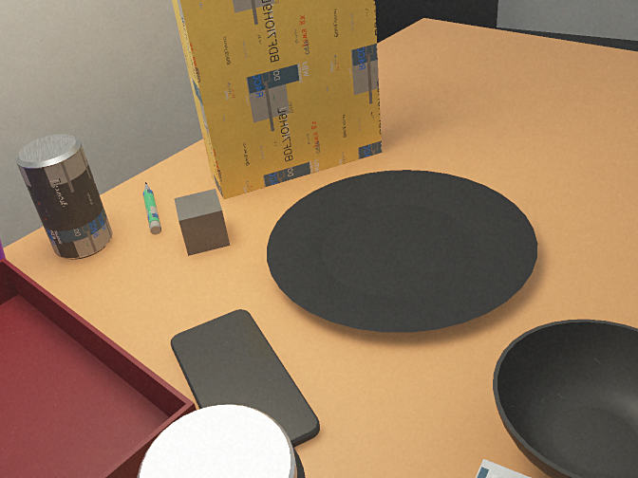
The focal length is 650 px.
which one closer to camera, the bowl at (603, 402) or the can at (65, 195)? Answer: The bowl.
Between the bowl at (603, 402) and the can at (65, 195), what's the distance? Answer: 515 mm.
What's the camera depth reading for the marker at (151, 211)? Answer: 736 mm.
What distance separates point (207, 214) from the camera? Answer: 660 mm.
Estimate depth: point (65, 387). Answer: 544 mm.
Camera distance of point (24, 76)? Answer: 849 mm.
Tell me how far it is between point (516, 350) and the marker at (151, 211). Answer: 435 mm.
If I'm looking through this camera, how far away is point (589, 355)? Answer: 494 mm.
